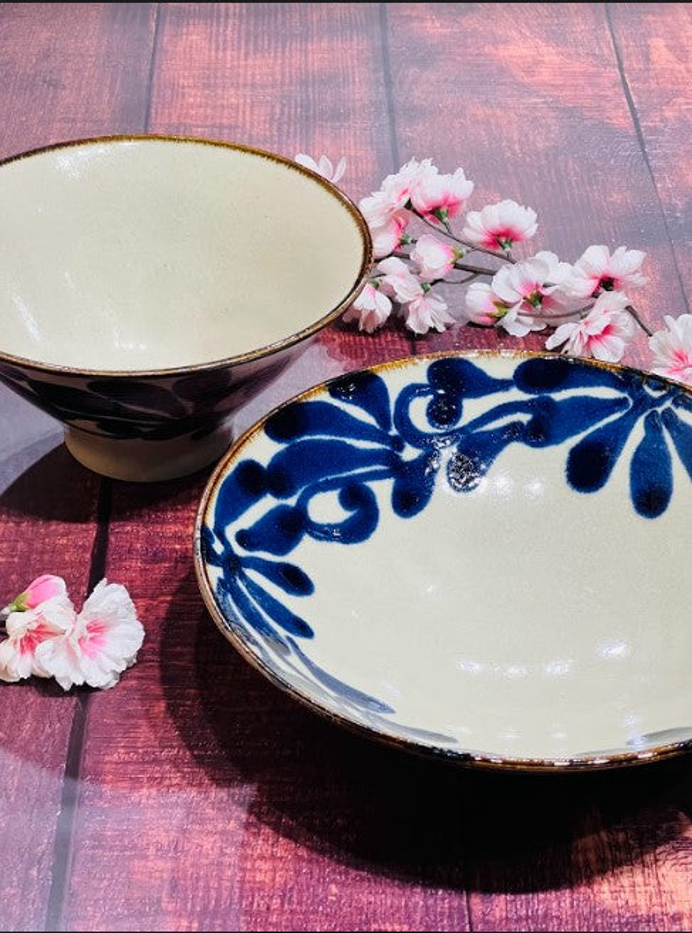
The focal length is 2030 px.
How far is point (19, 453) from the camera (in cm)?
84.2
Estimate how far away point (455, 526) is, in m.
0.769
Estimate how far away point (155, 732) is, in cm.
70.7
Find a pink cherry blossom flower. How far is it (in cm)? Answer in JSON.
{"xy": [95, 641], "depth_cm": 72.6}
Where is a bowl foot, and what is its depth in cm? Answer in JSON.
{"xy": [147, 455], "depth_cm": 80.7}
